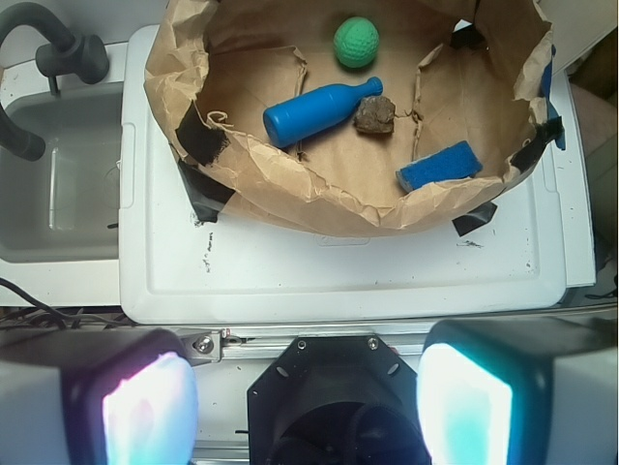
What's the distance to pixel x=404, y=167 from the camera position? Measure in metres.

0.283 metres

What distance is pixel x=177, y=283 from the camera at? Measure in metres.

0.290 metres

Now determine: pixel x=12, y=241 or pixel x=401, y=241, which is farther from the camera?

Pixel x=12, y=241

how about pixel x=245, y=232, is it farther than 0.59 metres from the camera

No

